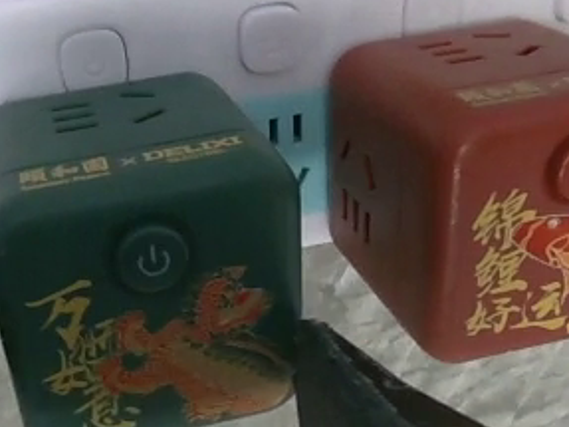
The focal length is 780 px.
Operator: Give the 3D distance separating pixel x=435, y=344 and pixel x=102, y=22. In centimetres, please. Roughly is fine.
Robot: roughly 10 centimetres
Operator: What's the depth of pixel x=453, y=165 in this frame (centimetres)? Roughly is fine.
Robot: roughly 15 centimetres
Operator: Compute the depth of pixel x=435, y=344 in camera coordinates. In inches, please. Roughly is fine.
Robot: roughly 7 inches
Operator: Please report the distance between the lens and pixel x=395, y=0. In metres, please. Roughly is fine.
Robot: roughly 0.19 metres
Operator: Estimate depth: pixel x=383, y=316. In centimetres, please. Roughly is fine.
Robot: roughly 28 centimetres
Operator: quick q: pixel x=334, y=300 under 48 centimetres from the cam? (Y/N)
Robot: Y
